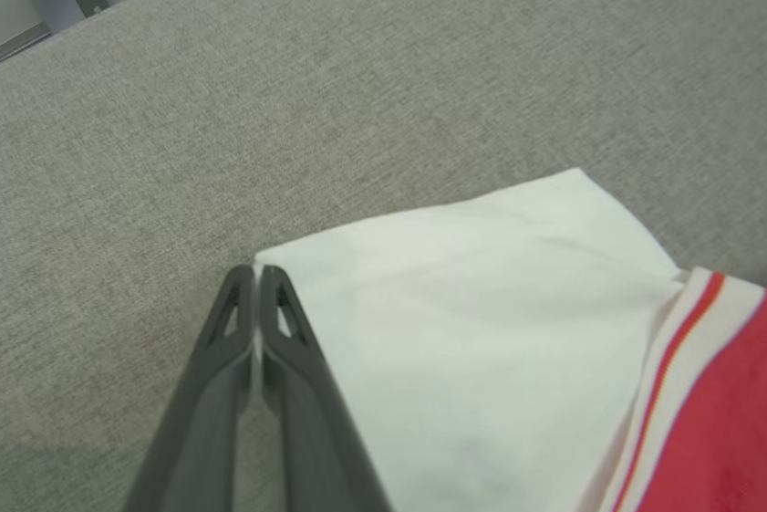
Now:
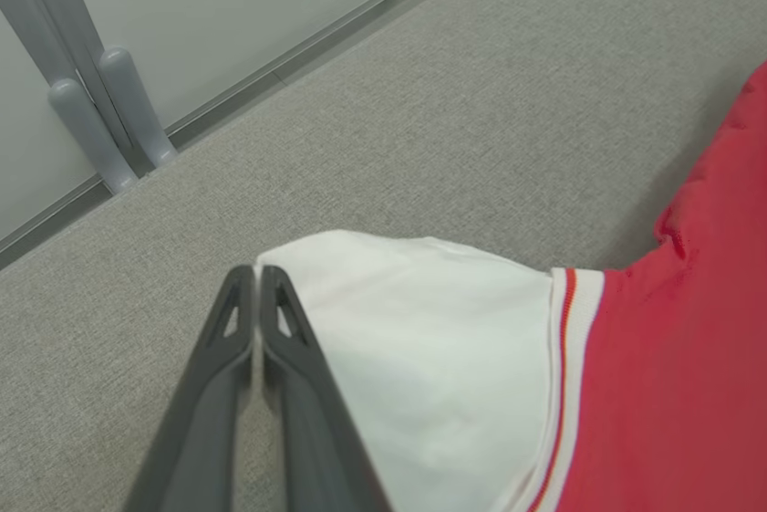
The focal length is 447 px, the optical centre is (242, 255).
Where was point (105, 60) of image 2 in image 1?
out of view
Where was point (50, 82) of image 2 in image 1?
out of view
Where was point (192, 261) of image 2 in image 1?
[158, 161]
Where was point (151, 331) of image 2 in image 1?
[78, 272]
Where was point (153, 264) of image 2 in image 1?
[92, 157]
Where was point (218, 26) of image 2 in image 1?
out of view
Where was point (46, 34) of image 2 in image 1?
out of view
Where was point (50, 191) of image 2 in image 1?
out of view
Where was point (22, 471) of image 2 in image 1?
out of view
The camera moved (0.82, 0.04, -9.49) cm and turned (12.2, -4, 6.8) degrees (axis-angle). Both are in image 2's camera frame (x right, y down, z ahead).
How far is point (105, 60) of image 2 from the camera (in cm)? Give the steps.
Same point in image 1: out of view, so can't triangulate
Estimated depth ≈ 50.4 cm
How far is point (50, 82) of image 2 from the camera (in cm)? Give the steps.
Same point in image 1: out of view, so can't triangulate
Estimated depth ≈ 48.3 cm
